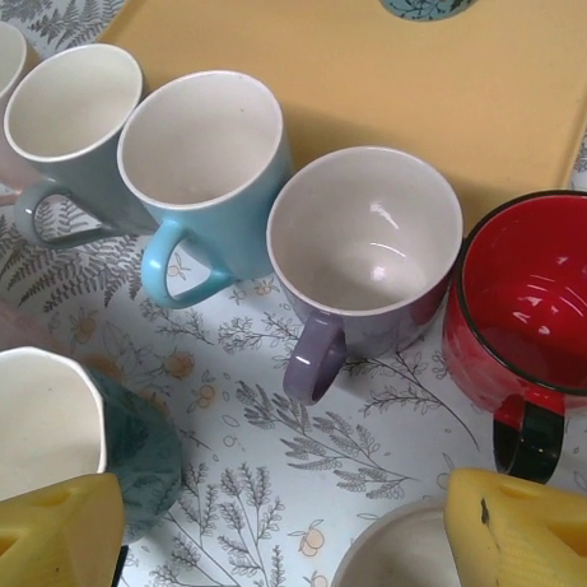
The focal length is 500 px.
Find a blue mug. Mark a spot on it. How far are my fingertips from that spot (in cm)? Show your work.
Where the fingertips would meet: pixel (283, 494), depth: about 9.3 cm
Blue mug: pixel (204, 152), depth: about 28.3 cm
Forward = object depth - fingertip depth = 28.3 - 9.3 = 19.0 cm
Right of the fingertips: about -4.3 cm
Down from the fingertips: about -12.3 cm
Total distance = sqrt(forward^2 + right^2 + down^2) = sqrt(19.0^2 + (-4.3)^2 + (-12.3)^2) = 23.0 cm
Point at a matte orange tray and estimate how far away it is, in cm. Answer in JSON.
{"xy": [487, 89], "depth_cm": 33.8}
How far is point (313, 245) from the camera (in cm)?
27.1
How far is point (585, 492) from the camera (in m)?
0.240
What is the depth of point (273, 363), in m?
0.295
